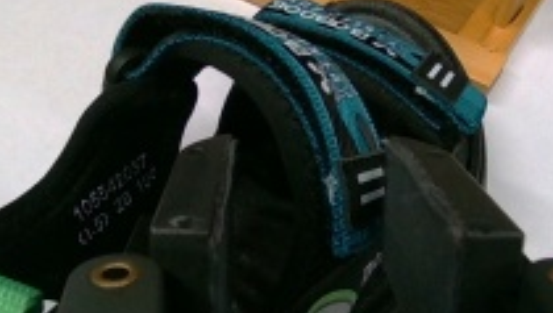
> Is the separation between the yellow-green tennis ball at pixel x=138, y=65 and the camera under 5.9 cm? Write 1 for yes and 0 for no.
I can't tell, because I don't see any yellow-green tennis ball.
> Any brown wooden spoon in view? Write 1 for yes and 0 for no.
0
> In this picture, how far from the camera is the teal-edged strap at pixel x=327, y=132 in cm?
approx. 9.0 cm
